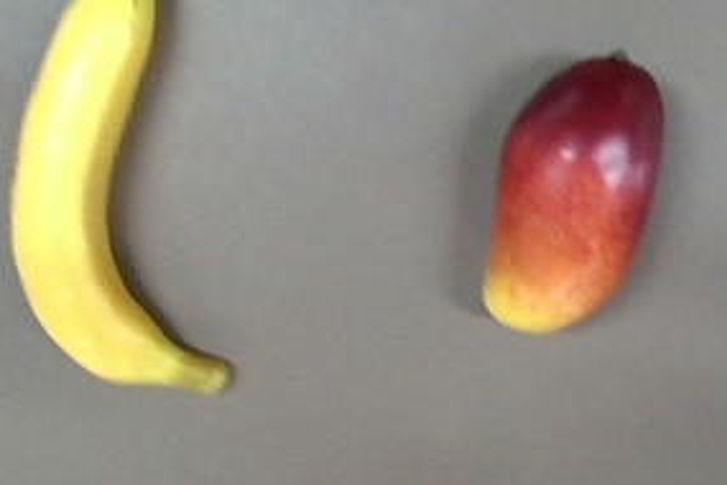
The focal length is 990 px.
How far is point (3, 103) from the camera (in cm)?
45.5
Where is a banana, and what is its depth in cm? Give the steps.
Position in the image: (88, 82)
Edge pixels: (63, 14), (136, 384)
Span in the image = √((136 − 63)² + (384 − 14)²) = 377 px
True span ≈ 16.4 cm
Depth = focal length × true span / span in the image = 990 × 16.4 / 377 = 43.1 cm
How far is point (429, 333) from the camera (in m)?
0.471
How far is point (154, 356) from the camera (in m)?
0.454
